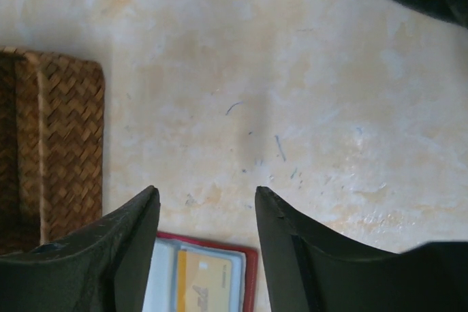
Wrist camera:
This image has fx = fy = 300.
Operator: Is the TCP nearer the yellow credit card or the basket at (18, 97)?
Robot: The yellow credit card.
